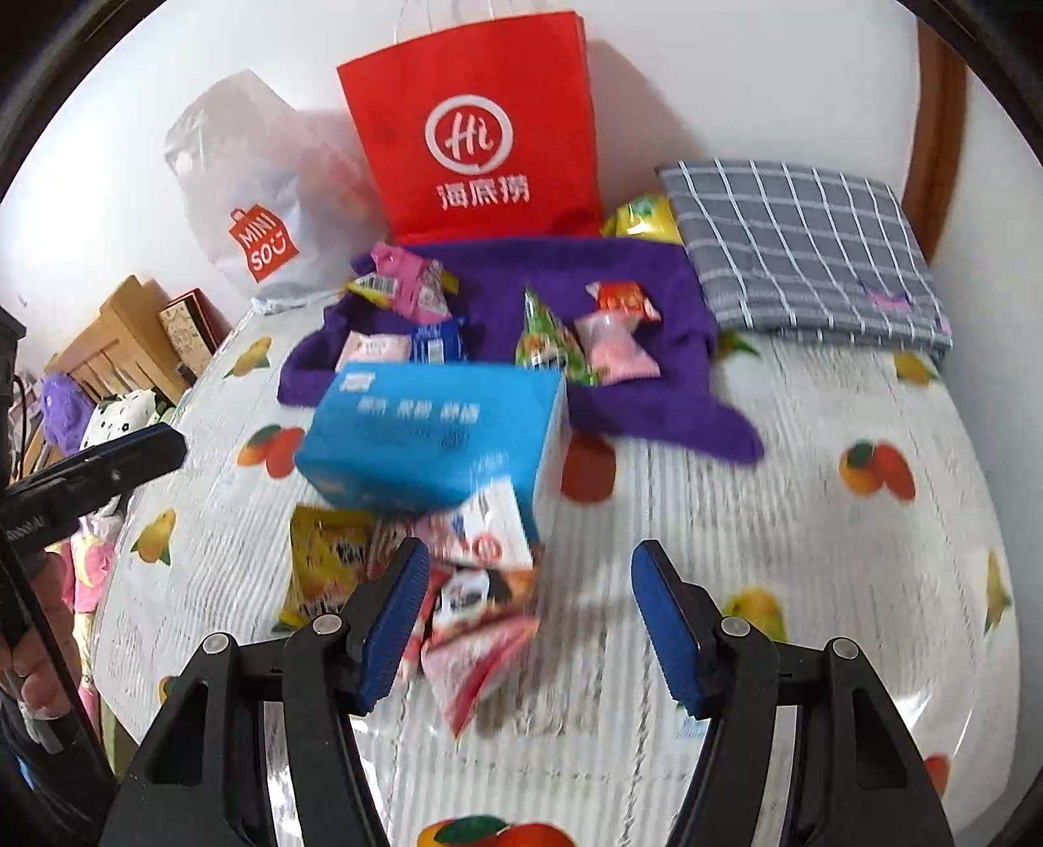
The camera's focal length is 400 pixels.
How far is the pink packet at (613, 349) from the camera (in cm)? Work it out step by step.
Real size ≈ 3.7 cm
Opposite edges: (588, 360), (635, 341)
Apparent size = √((635 − 588)² + (360 − 341)²) = 51 px
Distance = focal length × real size / apparent size = 400 × 3.7 / 51 = 29.0 cm
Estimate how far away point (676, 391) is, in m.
0.23
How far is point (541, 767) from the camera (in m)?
0.15
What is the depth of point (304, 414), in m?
0.32
